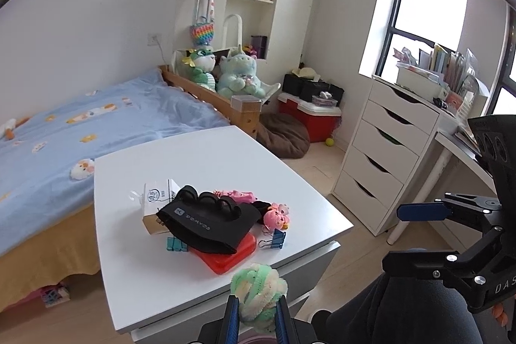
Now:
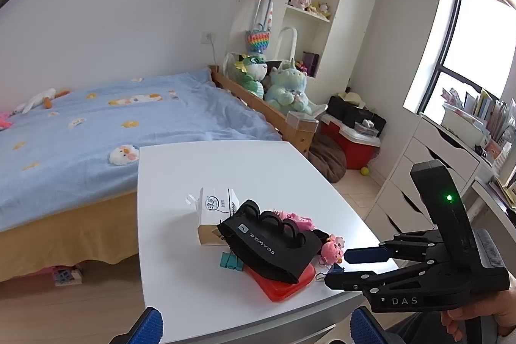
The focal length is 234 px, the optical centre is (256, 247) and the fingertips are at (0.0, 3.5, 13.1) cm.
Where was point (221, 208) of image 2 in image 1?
[161, 198]
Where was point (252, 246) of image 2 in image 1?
[188, 226]
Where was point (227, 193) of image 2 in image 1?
[167, 183]
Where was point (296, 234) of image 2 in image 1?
[233, 208]
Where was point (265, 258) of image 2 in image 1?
[201, 235]
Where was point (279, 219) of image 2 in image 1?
[215, 198]
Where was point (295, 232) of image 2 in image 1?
[231, 206]
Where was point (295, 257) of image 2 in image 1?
[232, 229]
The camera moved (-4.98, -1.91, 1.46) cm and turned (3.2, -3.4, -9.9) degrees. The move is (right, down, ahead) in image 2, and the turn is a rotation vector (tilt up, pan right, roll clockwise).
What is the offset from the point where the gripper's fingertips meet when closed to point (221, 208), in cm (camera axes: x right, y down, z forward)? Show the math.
In image 1: (161, 198)
Lens distortion: too large to triangulate
Depth ~ 26.2 cm
Right of the camera = (x - centre x) * depth / focal length = (221 - 256) * 26.2 / 234 = -3.9 cm
Down from the camera = (y - centre y) * depth / focal length = (208 - 247) * 26.2 / 234 = -4.4 cm
From the fingertips = (right, down, depth) - fingertips = (-3.9, -4.4, 26.2) - (0.0, 3.5, 13.1) = (-3.9, -7.9, 13.1) cm
If I closed now, would that point be between the fingertips? no
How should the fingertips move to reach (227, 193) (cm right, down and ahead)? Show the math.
In image 1: (167, 183)
Lens distortion: too large to triangulate
Depth ~ 28.1 cm
Right of the camera ~ -3.6 cm
Down from the camera ~ -6.6 cm
From the fingertips = (right, down, depth) - fingertips = (-3.6, -6.6, 28.1) - (0.0, 3.5, 13.1) = (-3.6, -10.1, 15.0) cm
If I closed now, would that point be between the fingertips? no
